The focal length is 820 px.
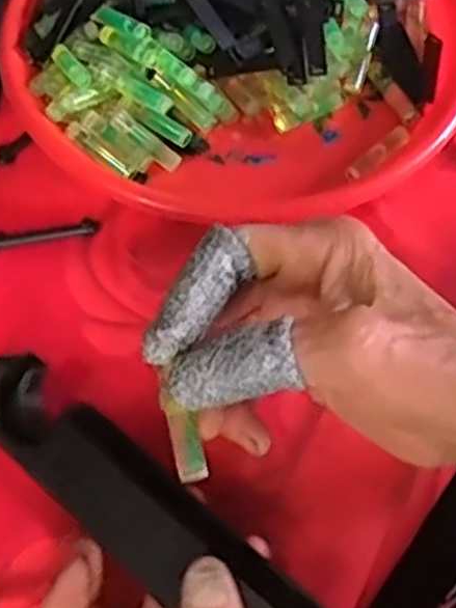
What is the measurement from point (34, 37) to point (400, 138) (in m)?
0.202

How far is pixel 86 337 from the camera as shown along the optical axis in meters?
0.391

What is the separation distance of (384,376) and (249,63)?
0.220 metres

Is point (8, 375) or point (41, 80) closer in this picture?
point (8, 375)

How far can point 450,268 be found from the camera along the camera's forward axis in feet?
1.288

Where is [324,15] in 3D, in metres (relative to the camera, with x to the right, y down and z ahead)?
(0.052, -0.156, 0.430)

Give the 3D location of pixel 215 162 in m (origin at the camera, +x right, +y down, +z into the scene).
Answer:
(-0.006, -0.074, 0.421)

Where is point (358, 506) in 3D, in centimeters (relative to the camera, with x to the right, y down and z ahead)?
(5.5, 8.4, 35.6)

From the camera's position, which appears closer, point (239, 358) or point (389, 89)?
point (239, 358)

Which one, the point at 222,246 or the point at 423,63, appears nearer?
the point at 222,246

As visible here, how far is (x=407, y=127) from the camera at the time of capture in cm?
42.3

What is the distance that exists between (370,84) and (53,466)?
0.256 meters

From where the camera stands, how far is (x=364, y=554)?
0.351 meters

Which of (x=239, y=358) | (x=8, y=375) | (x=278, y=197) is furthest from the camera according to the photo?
(x=278, y=197)

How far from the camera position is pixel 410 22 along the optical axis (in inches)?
17.44

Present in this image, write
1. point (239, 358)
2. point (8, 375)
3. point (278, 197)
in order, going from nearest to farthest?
point (239, 358)
point (8, 375)
point (278, 197)

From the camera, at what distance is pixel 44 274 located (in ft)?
1.323

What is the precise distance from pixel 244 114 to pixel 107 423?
188 millimetres

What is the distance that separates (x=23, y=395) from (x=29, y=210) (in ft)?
0.400

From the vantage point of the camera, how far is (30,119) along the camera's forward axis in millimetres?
401

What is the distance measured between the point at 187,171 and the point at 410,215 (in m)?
0.113

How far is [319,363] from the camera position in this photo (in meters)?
0.257

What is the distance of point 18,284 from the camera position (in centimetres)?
40.1
